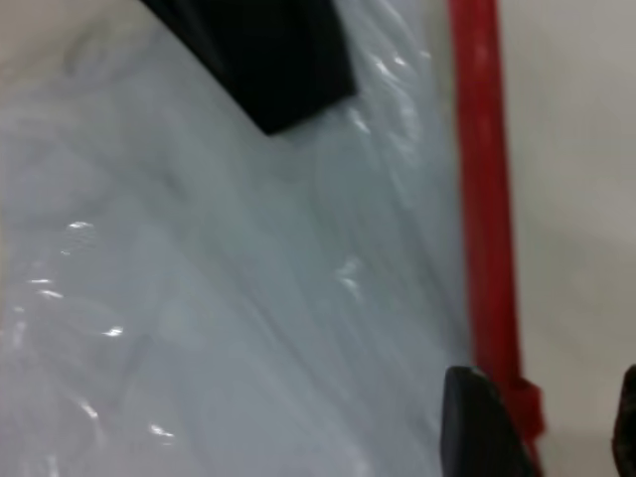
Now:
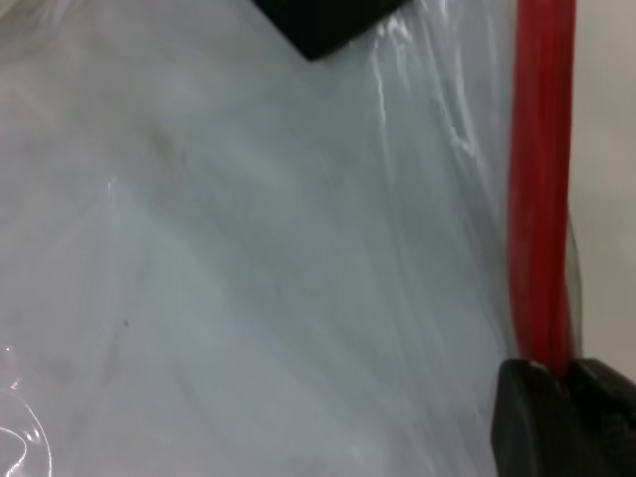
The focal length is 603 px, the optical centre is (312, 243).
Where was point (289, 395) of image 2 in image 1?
[272, 426]
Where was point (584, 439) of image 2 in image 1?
on the gripper
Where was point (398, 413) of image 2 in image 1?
[374, 443]
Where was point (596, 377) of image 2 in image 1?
on the gripper
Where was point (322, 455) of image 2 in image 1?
out of view
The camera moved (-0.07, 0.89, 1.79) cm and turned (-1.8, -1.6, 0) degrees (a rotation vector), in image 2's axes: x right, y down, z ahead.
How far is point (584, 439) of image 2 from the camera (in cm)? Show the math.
Same point in image 1: it moves with the camera, so can't triangulate
Estimated depth ≈ 9.5 cm
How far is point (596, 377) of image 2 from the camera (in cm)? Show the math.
Same point in image 1: it moves with the camera, so can't triangulate
Estimated depth ≈ 11.7 cm
